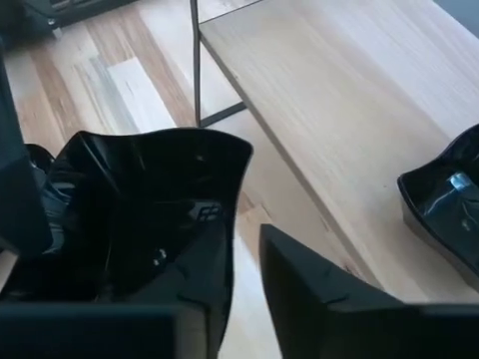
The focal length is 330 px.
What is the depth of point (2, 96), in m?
0.123
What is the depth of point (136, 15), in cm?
48.3
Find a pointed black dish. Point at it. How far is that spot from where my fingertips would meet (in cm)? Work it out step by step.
Where the fingertips would meet: pixel (242, 234), depth ≈ 10.9 cm
Pointed black dish: pixel (465, 192), depth ≈ 18.6 cm
Forward = object depth - fingertip depth = 18.6 - 10.9 = 7.7 cm
Right of the fingertips ≈ 13.7 cm
Down from the fingertips ≈ -1.1 cm
Straight-line distance = √(forward² + right² + down²) = √(7.7² + 13.7² + (-1.1)²) = 15.8 cm
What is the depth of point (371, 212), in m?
0.203
